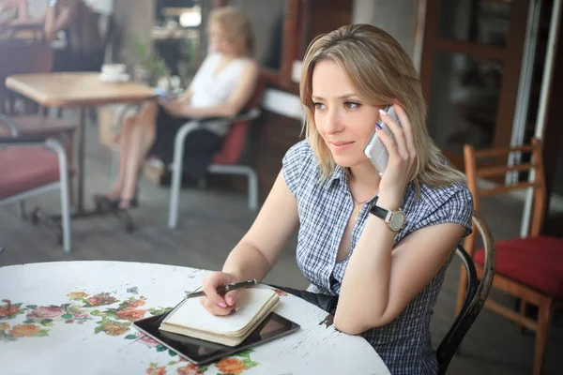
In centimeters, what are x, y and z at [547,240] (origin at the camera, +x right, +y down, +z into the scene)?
(94, 19, 249)

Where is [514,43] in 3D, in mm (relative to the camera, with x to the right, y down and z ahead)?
(1264, -781, 3818)

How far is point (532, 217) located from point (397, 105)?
1.72m

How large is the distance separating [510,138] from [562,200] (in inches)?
26.3

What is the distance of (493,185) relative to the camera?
13.2 feet

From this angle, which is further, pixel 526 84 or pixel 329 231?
pixel 526 84

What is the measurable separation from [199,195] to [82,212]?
2.57ft

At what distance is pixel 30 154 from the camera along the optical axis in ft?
10.1

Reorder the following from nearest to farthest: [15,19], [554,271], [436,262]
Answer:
[436,262] → [554,271] → [15,19]

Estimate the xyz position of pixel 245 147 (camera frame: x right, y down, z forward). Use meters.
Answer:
(-0.21, -0.24, 4.19)

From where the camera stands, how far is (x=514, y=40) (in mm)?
3820

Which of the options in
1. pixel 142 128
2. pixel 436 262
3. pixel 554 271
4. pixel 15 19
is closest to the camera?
pixel 436 262

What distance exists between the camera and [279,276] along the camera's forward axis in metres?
3.03

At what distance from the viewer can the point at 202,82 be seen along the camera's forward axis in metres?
3.92

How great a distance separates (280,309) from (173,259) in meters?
2.02

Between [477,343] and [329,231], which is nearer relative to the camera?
[329,231]

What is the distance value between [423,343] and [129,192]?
260cm

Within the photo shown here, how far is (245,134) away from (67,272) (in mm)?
2521

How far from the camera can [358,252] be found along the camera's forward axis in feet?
4.01

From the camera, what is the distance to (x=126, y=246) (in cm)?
332

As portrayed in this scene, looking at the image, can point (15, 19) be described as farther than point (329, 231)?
Yes

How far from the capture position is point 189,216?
12.4ft

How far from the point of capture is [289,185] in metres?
1.51
